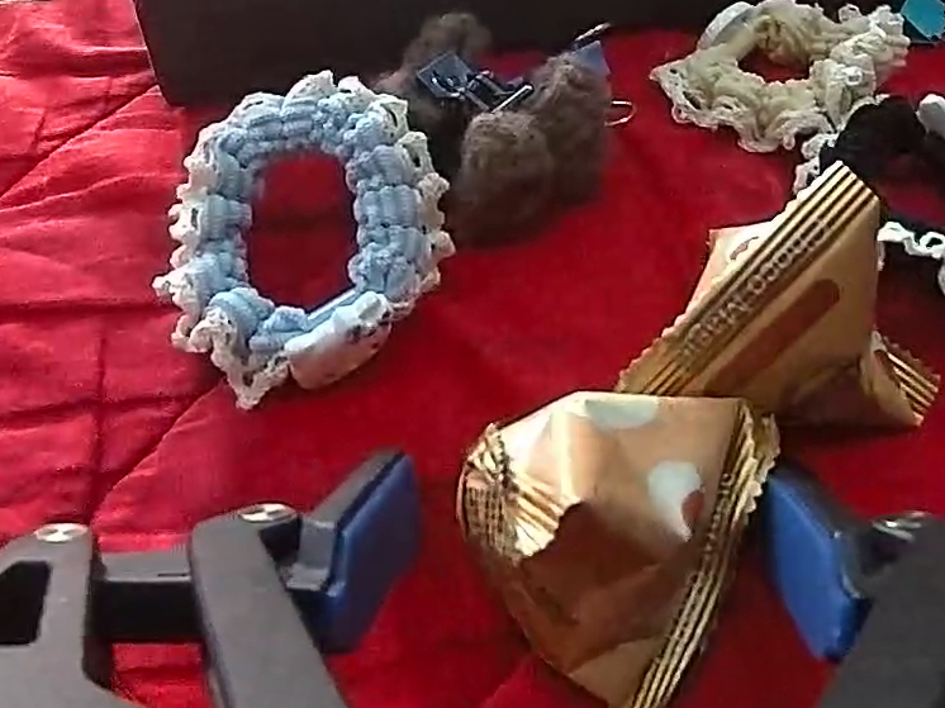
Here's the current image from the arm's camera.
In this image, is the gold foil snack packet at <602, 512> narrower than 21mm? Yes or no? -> No.
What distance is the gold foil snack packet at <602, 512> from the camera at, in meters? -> 0.126m.
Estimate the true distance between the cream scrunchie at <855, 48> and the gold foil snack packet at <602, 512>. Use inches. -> 6.3in.
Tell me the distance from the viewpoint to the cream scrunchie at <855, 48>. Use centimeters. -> 24.1cm.
